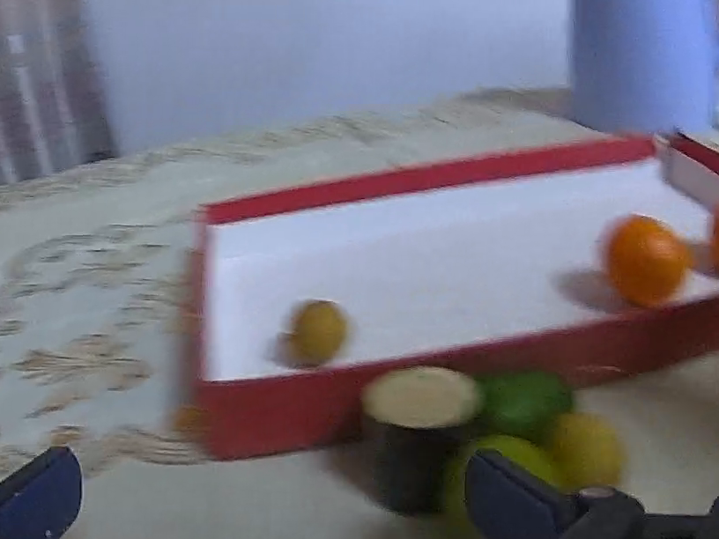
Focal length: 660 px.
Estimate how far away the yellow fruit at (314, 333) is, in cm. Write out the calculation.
Actual size ~ 2.3 cm
Opposite edges: (288, 333), (347, 333)
Size in the image = 347 - 288 = 59 px
Depth = focal length * actual size / size in the image = 660 * 2.3 / 59 = 25.7 cm
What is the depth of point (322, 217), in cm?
37.8
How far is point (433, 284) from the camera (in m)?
0.316
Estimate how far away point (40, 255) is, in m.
0.446
